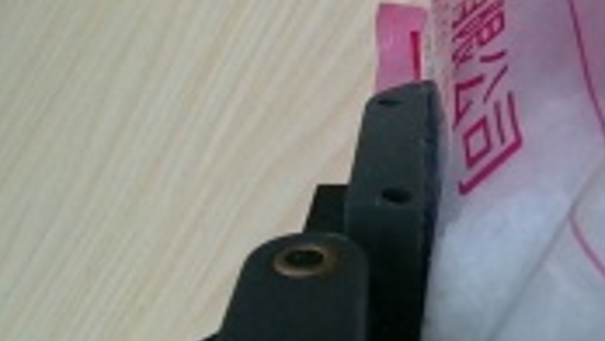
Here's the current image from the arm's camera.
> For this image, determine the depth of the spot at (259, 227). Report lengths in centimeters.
22 centimeters
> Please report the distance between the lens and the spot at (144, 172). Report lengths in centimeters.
27 centimeters
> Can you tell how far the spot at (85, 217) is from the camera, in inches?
11 inches
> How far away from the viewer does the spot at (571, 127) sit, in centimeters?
8 centimeters
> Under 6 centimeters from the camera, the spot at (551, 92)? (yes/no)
No
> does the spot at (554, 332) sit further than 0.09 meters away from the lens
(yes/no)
No
